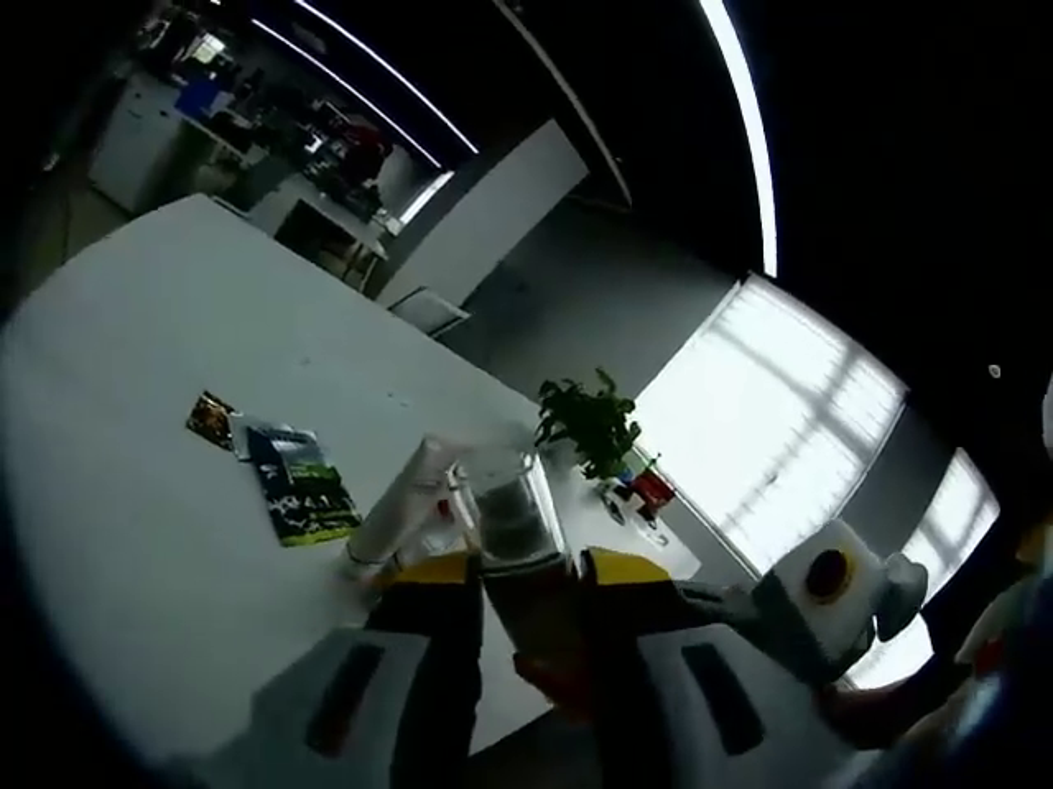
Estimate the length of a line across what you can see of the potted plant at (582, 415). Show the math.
Actual span ≈ 36.6 cm
Opposite edges: (540, 388), (631, 447)
Span in the image = √((631 − 540)² + (447 − 388)²) = 108 px
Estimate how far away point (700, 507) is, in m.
2.172
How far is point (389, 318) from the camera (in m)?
1.077
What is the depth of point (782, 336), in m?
2.200
